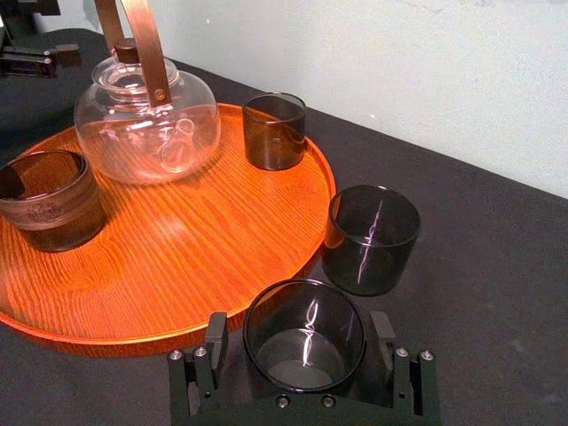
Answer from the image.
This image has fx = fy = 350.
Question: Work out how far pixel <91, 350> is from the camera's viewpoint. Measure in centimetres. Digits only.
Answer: 21.9

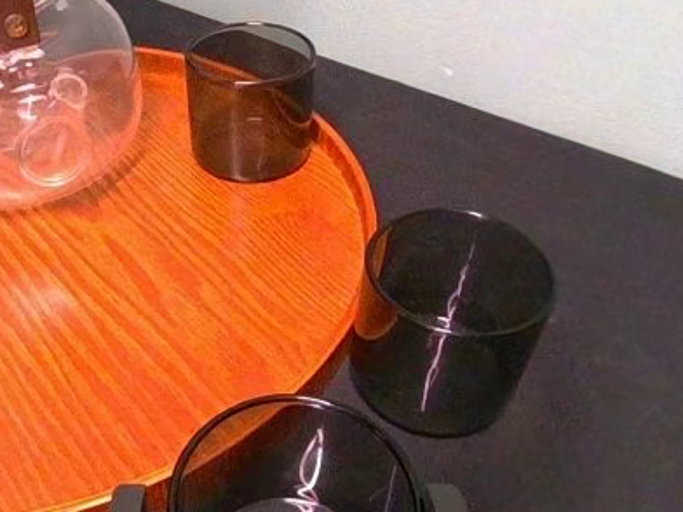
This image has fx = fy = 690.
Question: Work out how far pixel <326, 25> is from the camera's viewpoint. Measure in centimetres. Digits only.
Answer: 48.3

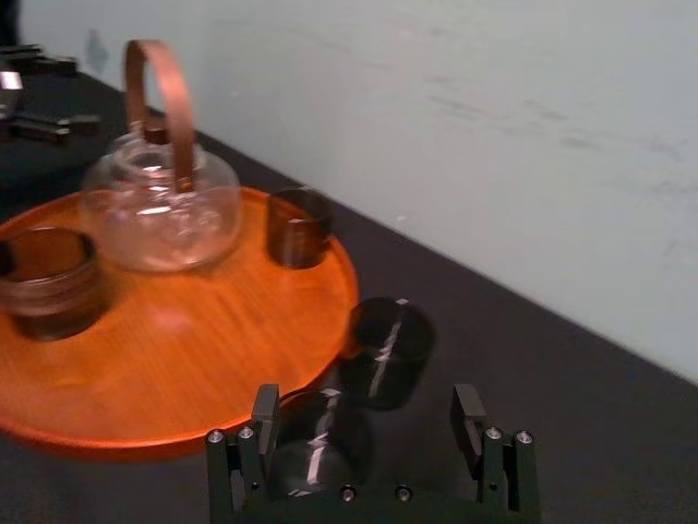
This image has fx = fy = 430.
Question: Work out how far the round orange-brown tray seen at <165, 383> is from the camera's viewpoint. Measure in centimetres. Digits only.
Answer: 30.4

